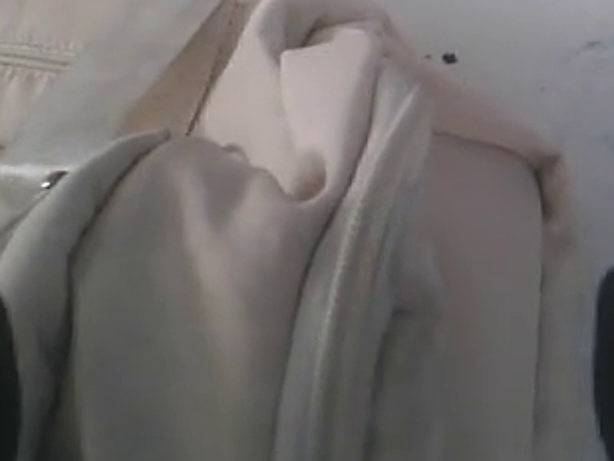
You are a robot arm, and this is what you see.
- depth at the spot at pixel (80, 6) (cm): 35
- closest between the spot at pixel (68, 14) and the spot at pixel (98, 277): spot at pixel (98, 277)
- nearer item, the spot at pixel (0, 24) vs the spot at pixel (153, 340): spot at pixel (153, 340)
